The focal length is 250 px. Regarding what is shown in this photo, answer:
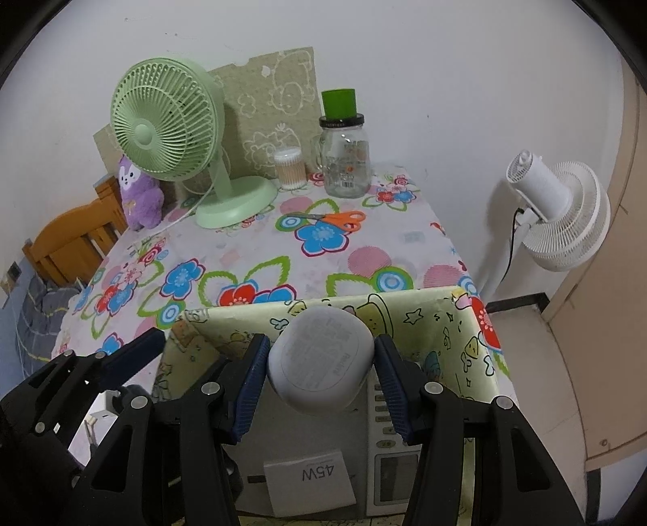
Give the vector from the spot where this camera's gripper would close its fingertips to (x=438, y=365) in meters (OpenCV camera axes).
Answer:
(0.082, 0.025, 0.026)

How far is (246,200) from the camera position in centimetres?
41.8

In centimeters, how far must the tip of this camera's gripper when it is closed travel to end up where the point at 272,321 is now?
3.9

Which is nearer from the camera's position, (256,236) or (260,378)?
(260,378)

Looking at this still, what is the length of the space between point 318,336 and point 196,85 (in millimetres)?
318

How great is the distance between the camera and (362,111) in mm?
418

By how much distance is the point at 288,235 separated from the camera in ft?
1.182

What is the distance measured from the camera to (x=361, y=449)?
14.5 centimetres

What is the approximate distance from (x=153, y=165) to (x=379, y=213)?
0.361 metres

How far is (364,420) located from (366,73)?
53.7 cm

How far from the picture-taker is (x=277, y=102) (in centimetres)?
40.2

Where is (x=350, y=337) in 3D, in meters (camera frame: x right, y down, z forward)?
(0.013, 0.026, 0.107)

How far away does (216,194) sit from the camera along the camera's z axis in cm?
43.0

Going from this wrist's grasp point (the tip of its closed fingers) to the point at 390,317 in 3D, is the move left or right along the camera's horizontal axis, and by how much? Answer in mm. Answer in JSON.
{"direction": "right", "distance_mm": 41}

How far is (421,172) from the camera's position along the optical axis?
1.671 feet

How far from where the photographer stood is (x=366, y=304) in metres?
0.145

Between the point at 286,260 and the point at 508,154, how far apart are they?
1.980 feet

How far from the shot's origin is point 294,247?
1.115 ft

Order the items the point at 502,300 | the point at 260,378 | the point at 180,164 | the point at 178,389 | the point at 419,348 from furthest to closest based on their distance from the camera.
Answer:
the point at 502,300
the point at 180,164
the point at 419,348
the point at 178,389
the point at 260,378

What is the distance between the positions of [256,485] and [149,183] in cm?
57.3

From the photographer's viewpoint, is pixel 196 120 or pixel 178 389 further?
pixel 196 120

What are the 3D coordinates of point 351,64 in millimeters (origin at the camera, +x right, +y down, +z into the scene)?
(57, -405, 342)

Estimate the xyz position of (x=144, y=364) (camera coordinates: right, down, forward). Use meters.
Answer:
(-0.109, 0.054, 0.118)

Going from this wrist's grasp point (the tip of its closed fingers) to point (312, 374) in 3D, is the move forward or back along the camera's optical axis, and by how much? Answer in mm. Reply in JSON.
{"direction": "back", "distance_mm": 31}

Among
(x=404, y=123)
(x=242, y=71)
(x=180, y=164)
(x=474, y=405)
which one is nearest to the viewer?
(x=474, y=405)

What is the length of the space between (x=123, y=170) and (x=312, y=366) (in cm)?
61.8

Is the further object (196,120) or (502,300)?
(502,300)
